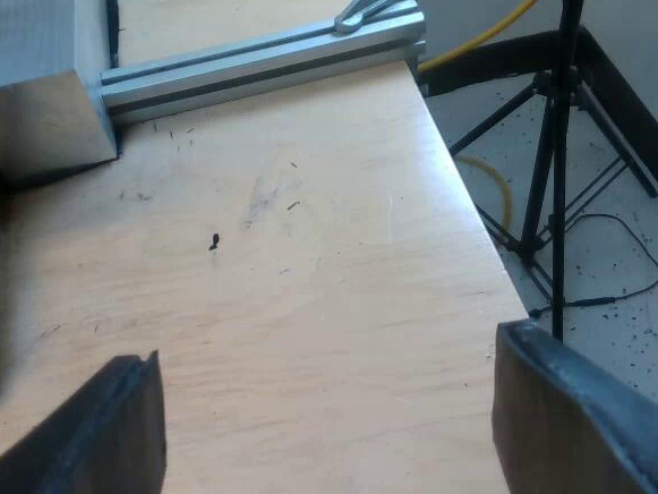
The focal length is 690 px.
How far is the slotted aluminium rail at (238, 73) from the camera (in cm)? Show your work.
Physical size: about 23.9 cm
Edge pixels: (113, 117), (420, 10)
Size in pixels = sqrt((420 - 113)^2 + (117 - 10)^2) = 325 px
Depth = focal length * physical size / size in pixels = 690 * 23.9 / 325 = 50.7 cm
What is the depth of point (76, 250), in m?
0.447
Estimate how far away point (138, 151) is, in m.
0.500
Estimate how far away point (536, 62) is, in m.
1.627
